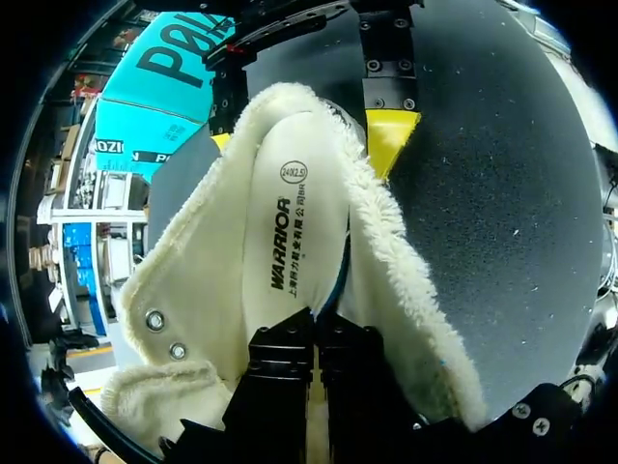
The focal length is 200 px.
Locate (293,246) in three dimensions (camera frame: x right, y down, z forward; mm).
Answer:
(-14, 4, 111)

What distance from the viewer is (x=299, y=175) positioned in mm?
104

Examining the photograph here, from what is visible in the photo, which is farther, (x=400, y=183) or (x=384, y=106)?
(x=400, y=183)

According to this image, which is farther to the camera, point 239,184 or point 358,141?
point 239,184

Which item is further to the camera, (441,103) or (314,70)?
(314,70)

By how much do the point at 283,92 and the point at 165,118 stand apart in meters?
0.197

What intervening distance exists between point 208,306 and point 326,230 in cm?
7.7

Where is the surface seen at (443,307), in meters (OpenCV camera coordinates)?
(0.064, 0.035, 0.086)

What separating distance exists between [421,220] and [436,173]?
26mm

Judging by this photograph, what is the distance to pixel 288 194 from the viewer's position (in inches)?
4.26

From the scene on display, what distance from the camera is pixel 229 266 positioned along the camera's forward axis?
4.49 inches

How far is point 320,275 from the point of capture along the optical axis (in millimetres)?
106

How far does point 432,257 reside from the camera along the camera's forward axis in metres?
0.090

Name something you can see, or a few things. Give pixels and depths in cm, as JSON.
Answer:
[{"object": "insole", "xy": [300, 217], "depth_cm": 10.7}]

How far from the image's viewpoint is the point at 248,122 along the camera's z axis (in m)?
0.086

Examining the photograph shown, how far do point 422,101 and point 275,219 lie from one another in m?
0.111

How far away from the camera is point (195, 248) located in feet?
0.274

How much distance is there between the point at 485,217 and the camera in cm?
7.4
